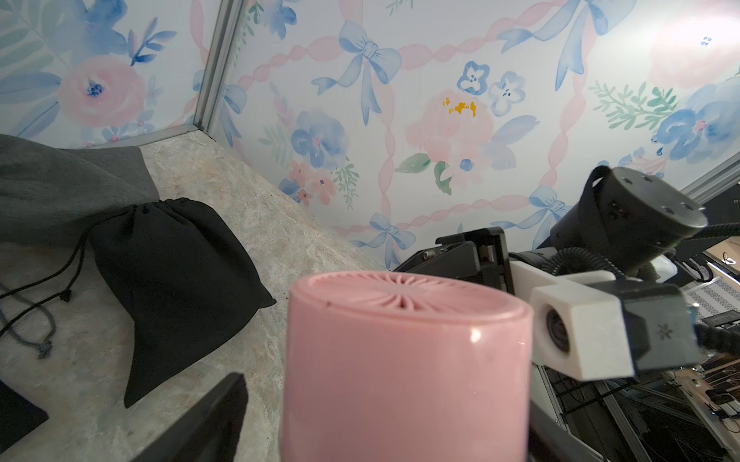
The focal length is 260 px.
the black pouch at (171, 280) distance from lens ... 29 cm.
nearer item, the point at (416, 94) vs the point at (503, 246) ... The point at (503, 246).
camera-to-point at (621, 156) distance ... 55 cm.
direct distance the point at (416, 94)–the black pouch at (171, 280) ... 55 cm.
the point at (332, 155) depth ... 68 cm.
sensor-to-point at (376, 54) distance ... 55 cm.
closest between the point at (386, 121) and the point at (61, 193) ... The point at (61, 193).
